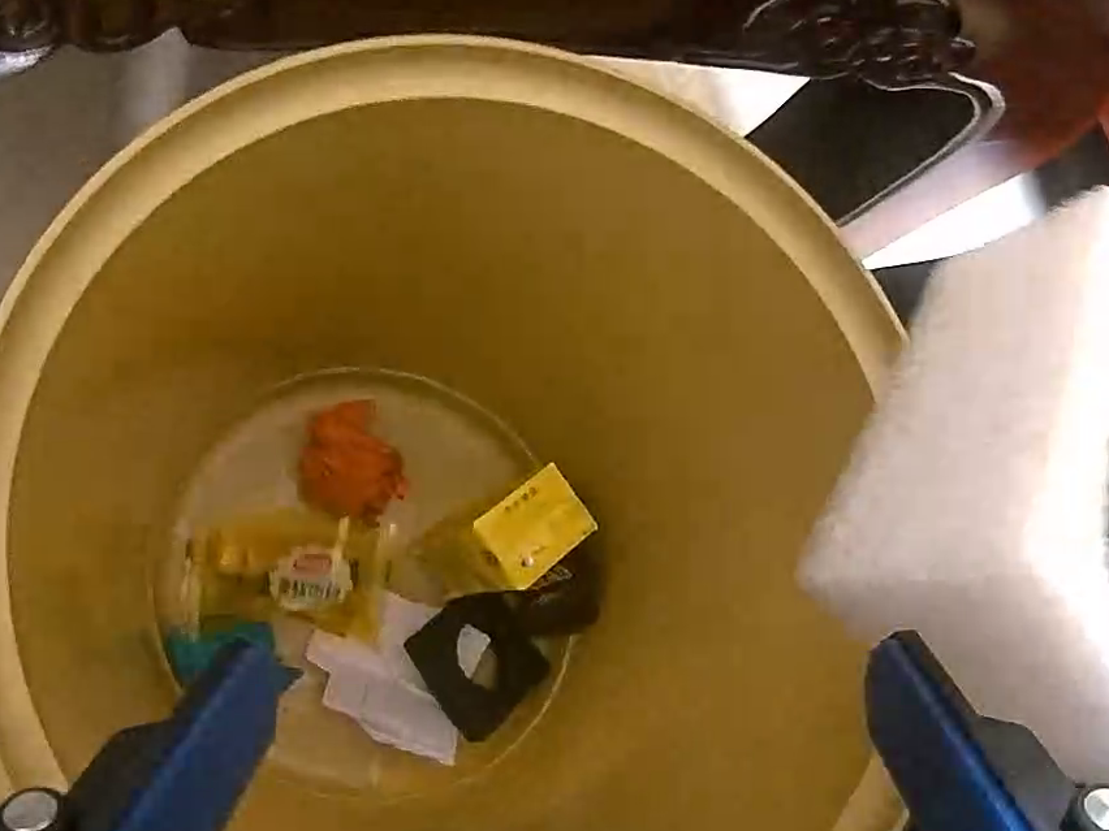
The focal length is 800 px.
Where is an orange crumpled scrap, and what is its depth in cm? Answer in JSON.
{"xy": [348, 459], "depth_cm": 41.6}
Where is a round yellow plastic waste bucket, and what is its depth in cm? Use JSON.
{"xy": [152, 290], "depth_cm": 20.4}
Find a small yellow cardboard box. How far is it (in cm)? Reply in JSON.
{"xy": [536, 531], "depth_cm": 36.1}
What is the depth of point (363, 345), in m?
0.40
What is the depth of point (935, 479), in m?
0.11
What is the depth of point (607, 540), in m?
0.44
